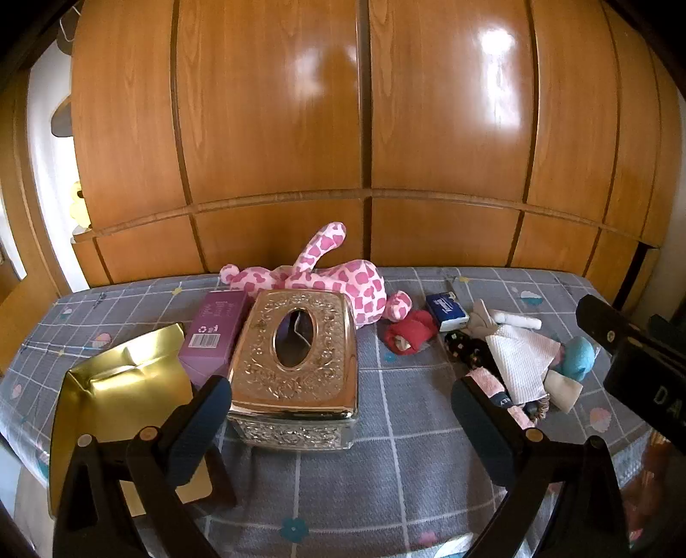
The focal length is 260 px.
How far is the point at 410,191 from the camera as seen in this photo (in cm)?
49.1

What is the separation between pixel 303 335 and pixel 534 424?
1.011 ft

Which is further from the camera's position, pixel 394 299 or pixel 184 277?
pixel 184 277

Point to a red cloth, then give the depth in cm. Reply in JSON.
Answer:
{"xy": [410, 333], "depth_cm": 36.4}

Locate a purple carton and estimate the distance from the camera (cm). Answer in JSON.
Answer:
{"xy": [215, 331], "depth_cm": 26.5}

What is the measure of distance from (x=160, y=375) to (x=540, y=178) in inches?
34.03

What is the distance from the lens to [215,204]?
1.618 feet

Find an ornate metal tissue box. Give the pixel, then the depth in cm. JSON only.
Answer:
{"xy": [296, 365], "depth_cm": 22.8}

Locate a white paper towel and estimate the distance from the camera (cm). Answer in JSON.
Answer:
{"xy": [521, 361], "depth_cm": 28.2}

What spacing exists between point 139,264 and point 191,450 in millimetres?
720

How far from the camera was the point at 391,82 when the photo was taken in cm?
35.4

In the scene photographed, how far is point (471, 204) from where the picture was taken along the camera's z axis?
0.499m

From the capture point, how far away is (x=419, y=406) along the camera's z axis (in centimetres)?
29.7

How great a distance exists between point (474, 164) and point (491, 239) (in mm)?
192

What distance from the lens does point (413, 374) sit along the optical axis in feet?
1.108

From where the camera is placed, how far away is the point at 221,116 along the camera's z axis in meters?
0.380

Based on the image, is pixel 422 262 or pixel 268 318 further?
pixel 422 262

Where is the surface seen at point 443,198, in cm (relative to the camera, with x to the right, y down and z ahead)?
(21.7, -21.3, 49.6)

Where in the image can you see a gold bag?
(116,399)

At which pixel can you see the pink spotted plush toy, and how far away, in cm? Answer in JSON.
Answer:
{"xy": [335, 279], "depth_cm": 32.8}

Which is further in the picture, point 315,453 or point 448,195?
point 448,195

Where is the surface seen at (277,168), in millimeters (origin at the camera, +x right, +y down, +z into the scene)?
(-121, -252, 456)

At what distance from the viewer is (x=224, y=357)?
23.8 centimetres
